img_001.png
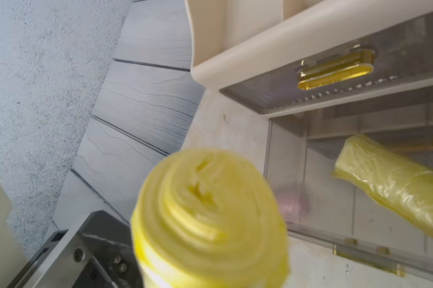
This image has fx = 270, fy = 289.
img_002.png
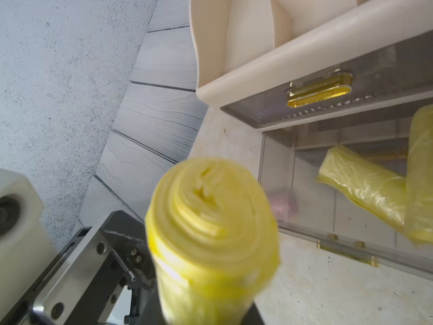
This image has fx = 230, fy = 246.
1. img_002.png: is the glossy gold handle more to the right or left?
right
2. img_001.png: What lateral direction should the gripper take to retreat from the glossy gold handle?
left
